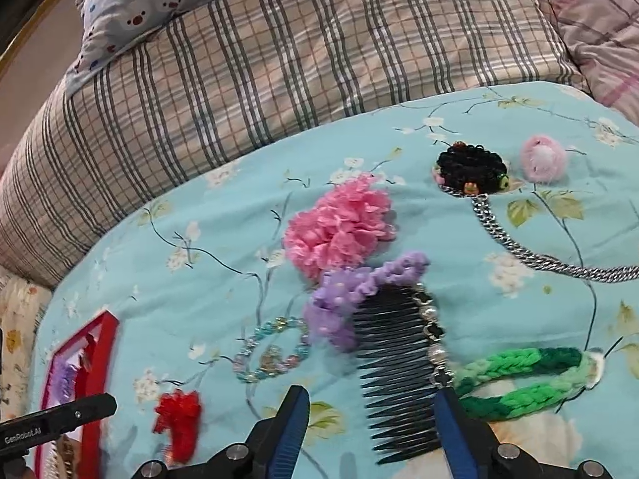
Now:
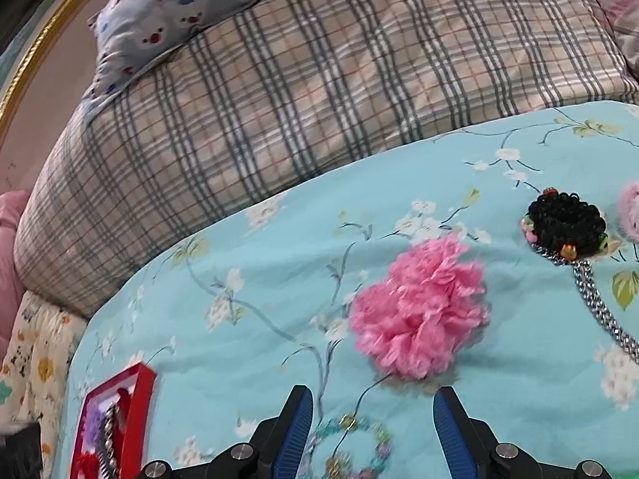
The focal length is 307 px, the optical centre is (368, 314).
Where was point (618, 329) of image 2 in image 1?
[510, 241]
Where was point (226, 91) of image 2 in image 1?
[196, 69]
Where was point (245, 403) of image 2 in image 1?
[197, 330]
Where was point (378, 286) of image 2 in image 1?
[305, 212]
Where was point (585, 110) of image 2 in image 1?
[515, 88]
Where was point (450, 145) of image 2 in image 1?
[385, 116]
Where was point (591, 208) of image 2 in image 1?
[493, 155]
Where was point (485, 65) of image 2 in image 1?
[426, 50]
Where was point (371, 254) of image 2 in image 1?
[307, 198]
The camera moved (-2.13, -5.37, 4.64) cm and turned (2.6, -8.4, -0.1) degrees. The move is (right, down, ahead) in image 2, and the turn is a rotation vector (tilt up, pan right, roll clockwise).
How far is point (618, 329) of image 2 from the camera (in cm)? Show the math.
Match in image 1: (510, 241)
Lens distortion: too large to triangulate
Estimated depth ≈ 14.2 cm
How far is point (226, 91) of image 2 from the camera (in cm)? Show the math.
Match in image 1: (196, 69)
Lens distortion: too large to triangulate
Estimated depth ≈ 31.0 cm
